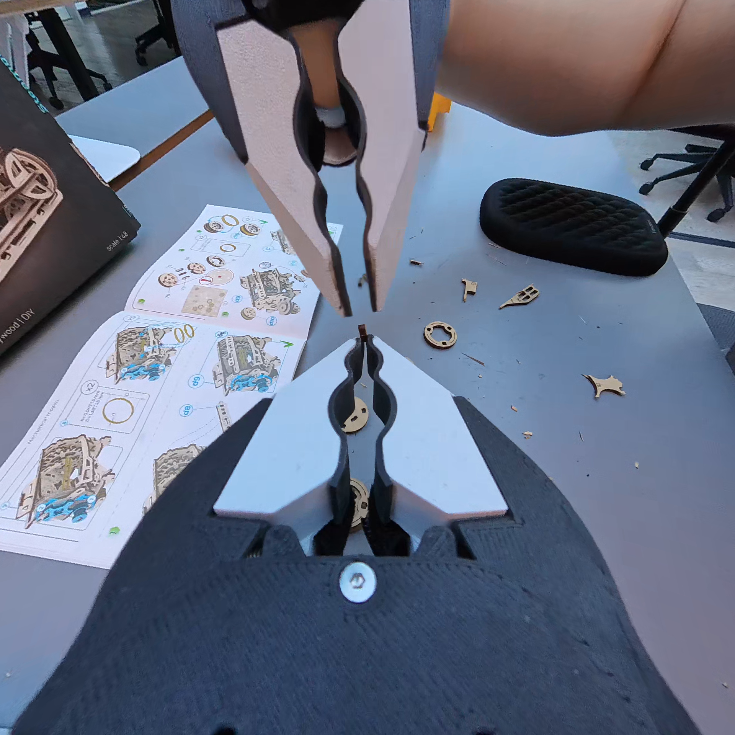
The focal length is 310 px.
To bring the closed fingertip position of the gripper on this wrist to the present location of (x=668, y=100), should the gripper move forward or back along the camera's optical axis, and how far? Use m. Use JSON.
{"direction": "forward", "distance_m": 0.088}

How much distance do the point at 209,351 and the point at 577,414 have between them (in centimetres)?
25.9

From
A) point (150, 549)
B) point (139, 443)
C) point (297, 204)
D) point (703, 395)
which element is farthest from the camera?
point (703, 395)

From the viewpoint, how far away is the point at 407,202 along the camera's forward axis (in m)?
0.12

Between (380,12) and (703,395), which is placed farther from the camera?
(703,395)

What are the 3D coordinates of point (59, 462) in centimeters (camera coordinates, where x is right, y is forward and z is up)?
(-17.3, 17.3, -5.3)

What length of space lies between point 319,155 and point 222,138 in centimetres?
36.9

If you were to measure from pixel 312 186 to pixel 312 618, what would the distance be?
121mm

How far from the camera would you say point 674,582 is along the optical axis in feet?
0.53

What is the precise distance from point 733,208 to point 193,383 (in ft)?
10.19

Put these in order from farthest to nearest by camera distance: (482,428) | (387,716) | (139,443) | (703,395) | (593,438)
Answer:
(703,395) > (593,438) > (139,443) > (482,428) > (387,716)

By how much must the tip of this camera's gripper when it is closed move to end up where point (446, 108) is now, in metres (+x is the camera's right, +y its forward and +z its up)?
(0.114, 0.288, 0.355)

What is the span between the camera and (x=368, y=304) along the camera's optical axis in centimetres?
25.7

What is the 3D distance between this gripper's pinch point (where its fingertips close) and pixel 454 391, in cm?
9.4

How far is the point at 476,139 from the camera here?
1.486 feet

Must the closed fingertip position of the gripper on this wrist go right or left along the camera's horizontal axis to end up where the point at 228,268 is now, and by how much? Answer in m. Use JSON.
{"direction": "left", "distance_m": 0.118}

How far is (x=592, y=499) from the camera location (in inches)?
7.19

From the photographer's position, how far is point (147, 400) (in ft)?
0.64

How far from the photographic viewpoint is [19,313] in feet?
0.66

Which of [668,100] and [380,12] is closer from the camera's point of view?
[380,12]

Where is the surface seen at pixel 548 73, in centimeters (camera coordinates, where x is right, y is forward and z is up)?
(13.5, 23.0, 21.9)

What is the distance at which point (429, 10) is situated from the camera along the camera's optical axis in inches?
3.97

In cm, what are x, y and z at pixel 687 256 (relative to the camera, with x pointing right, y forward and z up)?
(166.3, 160.2, 57.8)

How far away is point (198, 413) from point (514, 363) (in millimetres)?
224

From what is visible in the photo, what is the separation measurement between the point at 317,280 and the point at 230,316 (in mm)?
142

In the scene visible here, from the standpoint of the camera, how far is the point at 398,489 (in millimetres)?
69

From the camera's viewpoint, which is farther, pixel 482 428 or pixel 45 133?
pixel 45 133
